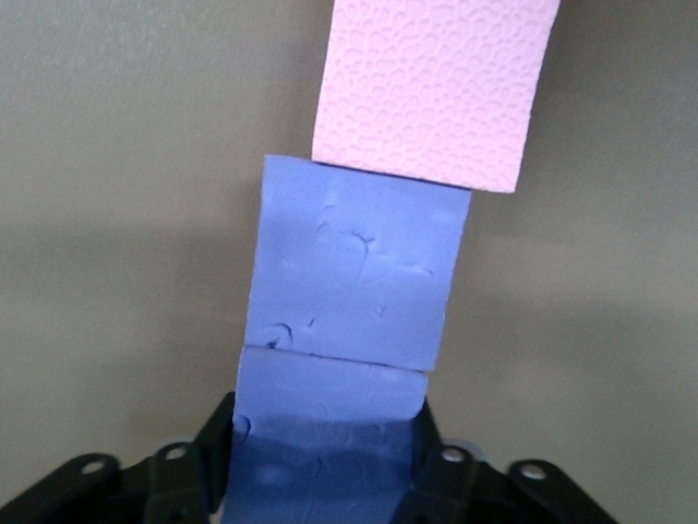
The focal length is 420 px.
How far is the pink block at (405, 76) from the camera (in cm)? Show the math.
Actual size ~ 5.6 cm
Edges: (325, 64), (533, 97)
Size in the image = sqrt((533 - 325)**2 + (97 - 64)**2) = 211 px
Distance = focal length * actual size / size in the image = 420 * 5.6 / 211 = 11.1 cm
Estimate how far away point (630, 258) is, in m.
0.19
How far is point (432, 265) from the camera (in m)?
0.12
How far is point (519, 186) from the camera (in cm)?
17.8
